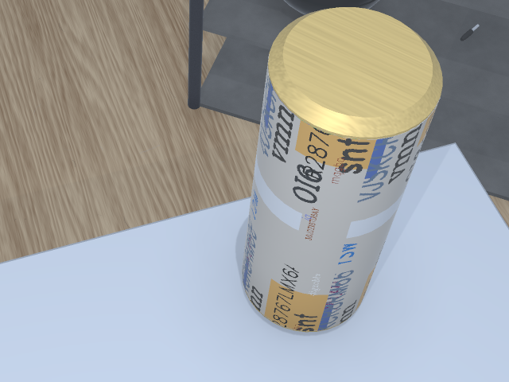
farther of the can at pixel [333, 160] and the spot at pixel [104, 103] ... The spot at pixel [104, 103].
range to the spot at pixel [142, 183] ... 47.8 inches.
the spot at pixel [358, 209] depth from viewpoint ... 10.6 inches.
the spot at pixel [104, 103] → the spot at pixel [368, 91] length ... 42.9 inches.
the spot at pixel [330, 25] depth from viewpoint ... 10.2 inches.
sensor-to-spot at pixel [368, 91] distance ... 9.6 inches.
